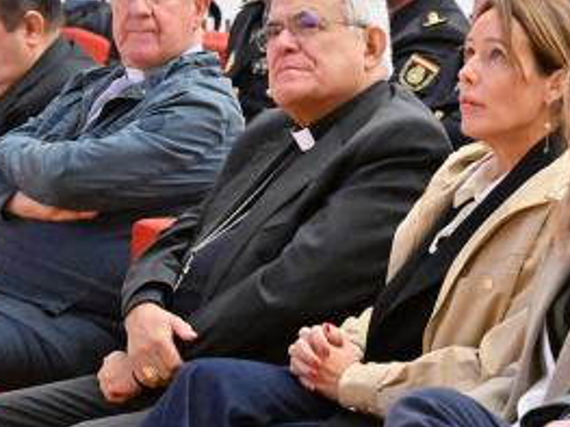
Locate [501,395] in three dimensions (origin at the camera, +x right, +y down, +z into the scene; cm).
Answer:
(31, 26, 512)

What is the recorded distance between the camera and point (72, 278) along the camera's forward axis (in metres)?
6.79

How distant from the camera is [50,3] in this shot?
7573mm

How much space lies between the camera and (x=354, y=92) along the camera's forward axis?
6251 millimetres

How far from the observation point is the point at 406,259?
566 cm

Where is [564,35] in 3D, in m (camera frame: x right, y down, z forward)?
(0.44, -0.28, 5.56)

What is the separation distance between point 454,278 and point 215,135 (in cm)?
157

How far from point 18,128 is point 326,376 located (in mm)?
1910

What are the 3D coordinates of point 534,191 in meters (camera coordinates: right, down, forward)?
(0.38, -0.03, 5.39)

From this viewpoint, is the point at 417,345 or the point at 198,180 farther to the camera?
the point at 198,180

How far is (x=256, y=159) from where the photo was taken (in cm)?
646

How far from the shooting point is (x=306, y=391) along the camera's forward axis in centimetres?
566

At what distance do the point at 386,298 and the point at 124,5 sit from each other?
1.65 m

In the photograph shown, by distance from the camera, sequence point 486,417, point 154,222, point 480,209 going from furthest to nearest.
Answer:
point 154,222 > point 480,209 > point 486,417

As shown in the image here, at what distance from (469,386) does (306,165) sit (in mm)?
1063

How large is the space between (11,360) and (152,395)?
517 mm

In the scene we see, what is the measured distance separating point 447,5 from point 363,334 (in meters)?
2.87

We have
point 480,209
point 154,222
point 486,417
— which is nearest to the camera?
point 486,417

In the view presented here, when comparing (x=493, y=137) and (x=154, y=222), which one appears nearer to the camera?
(x=493, y=137)

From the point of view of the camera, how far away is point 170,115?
680cm

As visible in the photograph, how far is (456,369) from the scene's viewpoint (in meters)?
5.26

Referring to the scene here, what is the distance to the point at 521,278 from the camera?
532 centimetres
